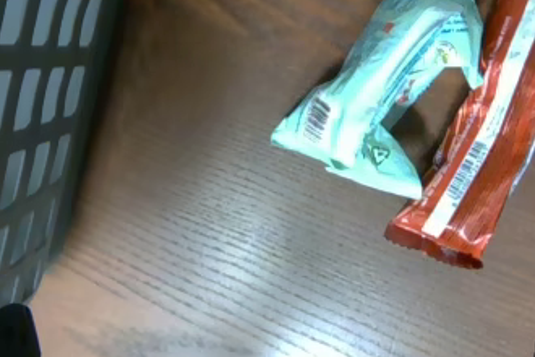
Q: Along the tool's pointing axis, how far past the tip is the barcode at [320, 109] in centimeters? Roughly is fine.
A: around 17 cm
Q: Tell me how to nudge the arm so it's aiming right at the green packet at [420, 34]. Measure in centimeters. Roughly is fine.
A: right: 6 cm and up: 1 cm
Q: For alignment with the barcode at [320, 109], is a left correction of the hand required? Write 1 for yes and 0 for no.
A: 0
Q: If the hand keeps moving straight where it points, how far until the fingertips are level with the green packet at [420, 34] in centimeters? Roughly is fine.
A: around 17 cm
